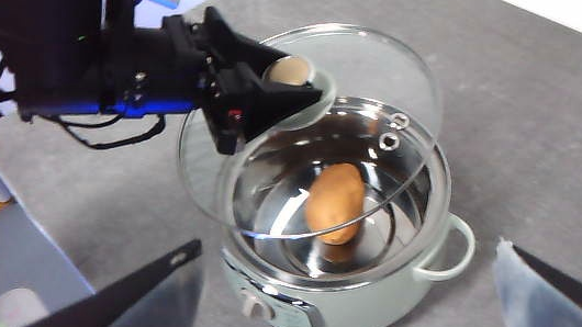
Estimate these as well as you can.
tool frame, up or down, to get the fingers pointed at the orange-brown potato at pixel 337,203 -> It's down.
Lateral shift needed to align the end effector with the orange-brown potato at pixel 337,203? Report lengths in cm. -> Estimate: 1.3 centimetres left.
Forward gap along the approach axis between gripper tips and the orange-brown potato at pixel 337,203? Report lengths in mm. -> Estimated 347 millimetres.
